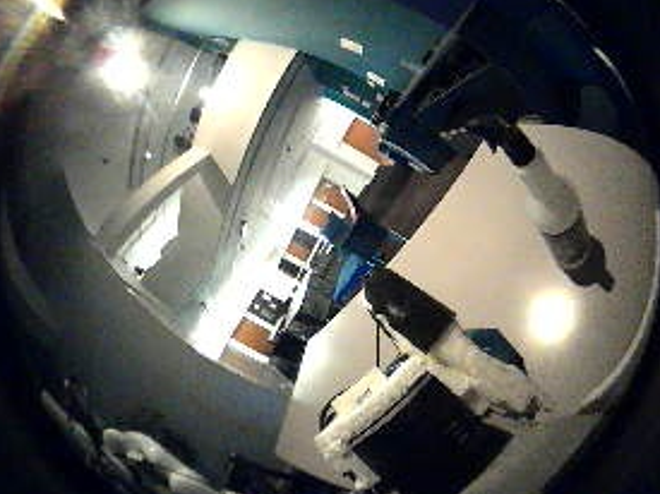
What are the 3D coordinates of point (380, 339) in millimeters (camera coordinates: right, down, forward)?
(169, 315, 570)

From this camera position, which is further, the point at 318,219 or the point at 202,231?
the point at 318,219

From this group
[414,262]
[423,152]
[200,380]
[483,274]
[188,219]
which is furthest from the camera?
[188,219]

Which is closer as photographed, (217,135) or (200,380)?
(200,380)

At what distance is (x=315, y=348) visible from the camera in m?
1.121

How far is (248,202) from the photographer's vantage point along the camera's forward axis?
4.188 meters

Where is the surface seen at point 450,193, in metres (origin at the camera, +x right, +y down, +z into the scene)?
(0.478, -0.211, 0.625)

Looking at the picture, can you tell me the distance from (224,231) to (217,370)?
3053 millimetres

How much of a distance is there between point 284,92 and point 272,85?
40.6 cm

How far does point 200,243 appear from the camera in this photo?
3.750 meters

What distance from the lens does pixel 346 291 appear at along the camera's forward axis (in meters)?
2.190

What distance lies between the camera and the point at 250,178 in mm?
3739

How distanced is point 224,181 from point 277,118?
5.662 ft

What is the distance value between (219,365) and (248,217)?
12.307 ft

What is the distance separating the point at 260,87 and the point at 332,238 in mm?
3260

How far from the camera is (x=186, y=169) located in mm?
2677

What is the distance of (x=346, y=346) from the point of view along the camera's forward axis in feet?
2.487

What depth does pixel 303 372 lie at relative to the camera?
1.056 meters

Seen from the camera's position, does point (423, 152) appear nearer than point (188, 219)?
Yes

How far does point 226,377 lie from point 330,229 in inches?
113.89

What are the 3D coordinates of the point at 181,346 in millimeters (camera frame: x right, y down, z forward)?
(-1642, 1122, 1500)

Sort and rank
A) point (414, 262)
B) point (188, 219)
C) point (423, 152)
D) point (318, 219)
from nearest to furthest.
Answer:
point (414, 262)
point (423, 152)
point (188, 219)
point (318, 219)

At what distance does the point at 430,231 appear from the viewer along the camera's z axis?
649mm
